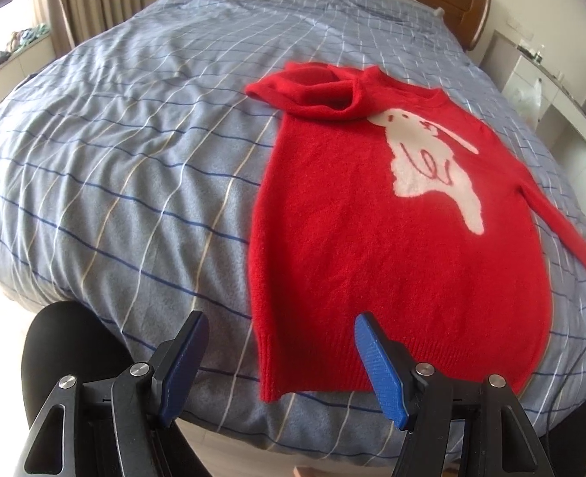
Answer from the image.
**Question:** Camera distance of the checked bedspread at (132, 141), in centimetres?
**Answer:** 23.3cm

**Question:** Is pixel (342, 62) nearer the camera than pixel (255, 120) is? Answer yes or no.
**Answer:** no

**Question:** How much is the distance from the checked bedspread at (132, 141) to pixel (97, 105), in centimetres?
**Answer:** 13.7cm

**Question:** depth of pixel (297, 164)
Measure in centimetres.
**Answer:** 22.3cm

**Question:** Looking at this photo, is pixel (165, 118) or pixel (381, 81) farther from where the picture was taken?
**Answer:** pixel (381, 81)

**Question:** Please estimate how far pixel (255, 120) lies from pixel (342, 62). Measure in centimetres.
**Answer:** 27.7cm

